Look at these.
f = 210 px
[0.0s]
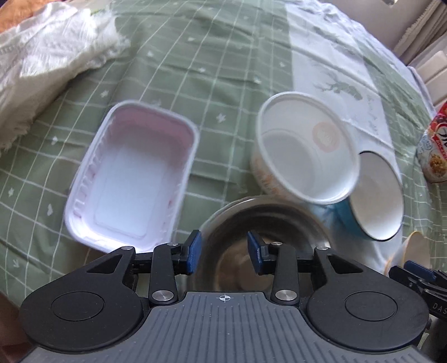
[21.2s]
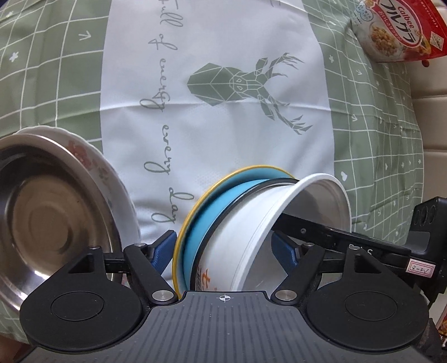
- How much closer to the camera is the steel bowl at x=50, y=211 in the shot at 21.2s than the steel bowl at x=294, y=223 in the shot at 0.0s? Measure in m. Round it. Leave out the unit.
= 0.07
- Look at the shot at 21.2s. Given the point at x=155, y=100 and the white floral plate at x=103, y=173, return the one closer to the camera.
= white floral plate at x=103, y=173
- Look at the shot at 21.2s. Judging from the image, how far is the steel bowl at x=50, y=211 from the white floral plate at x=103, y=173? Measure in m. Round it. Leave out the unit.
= 0.08
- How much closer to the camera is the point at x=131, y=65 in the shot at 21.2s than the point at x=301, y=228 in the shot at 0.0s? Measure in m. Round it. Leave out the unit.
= 0.05
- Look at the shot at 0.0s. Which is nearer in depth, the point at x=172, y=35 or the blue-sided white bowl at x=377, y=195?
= blue-sided white bowl at x=377, y=195
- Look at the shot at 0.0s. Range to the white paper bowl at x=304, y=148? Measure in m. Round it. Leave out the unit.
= 0.32
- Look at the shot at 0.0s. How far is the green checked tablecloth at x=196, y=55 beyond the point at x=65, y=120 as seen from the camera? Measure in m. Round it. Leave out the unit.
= 0.09
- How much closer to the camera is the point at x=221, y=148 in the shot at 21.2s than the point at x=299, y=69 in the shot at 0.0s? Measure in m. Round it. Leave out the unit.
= 0.17
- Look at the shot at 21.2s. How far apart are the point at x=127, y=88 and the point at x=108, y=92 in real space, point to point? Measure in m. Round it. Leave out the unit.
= 0.02
